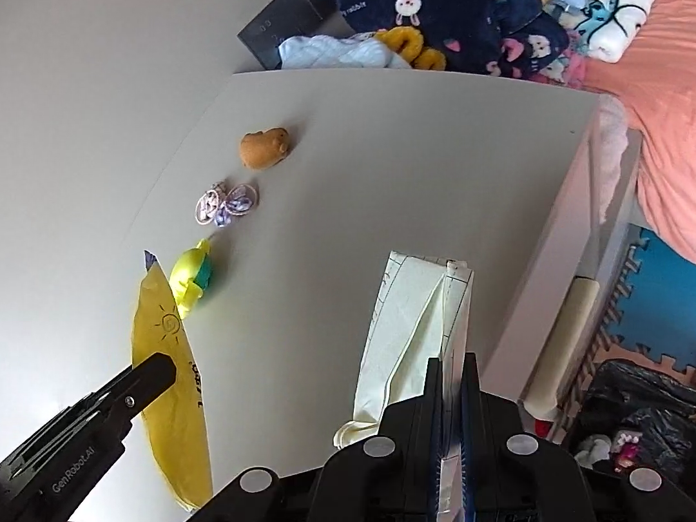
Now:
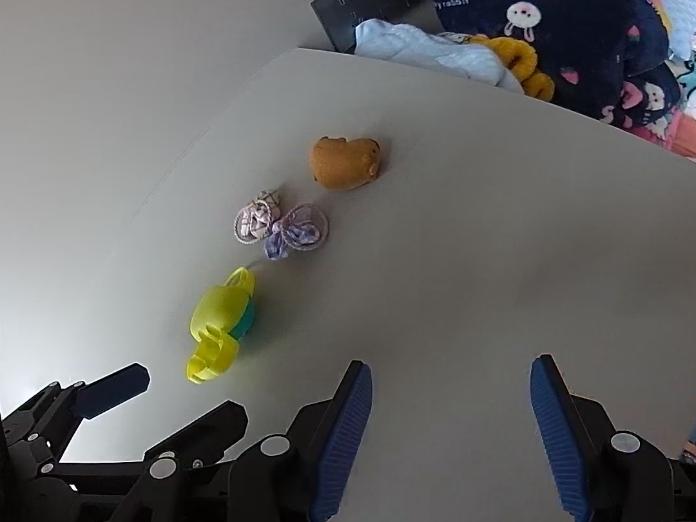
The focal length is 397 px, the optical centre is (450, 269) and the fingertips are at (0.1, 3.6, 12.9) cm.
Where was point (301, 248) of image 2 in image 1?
[238, 213]
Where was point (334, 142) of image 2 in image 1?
[254, 135]
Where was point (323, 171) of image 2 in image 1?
[248, 157]
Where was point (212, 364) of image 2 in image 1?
[181, 303]
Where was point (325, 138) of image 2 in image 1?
[248, 134]
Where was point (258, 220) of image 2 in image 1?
[210, 205]
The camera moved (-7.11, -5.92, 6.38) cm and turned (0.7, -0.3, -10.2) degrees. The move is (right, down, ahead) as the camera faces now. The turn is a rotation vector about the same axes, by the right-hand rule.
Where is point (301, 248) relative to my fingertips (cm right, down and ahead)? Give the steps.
Same point in image 1: (238, 213)
Lens distortion: too large to triangulate
Depth by eye ≈ 23.0 cm
Right of the camera ≈ -9.1 cm
Down from the camera ≈ -1.3 cm
Offset = (right, down, depth) − fingertips = (-9.1, -1.3, 23.0) − (0.1, 3.6, 12.9) = (-9.2, -4.9, 10.1) cm
Between the fingers? no
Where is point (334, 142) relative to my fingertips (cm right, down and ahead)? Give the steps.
Same point in image 1: (254, 135)
Lens distortion: too large to triangulate
Depth by eye ≈ 23.7 cm
Right of the camera ≈ -7.4 cm
Down from the camera ≈ -8.1 cm
Offset = (right, down, depth) − fingertips = (-7.4, -8.1, 23.7) − (0.1, 3.6, 12.9) = (-7.5, -11.7, 10.8) cm
Between the fingers? no
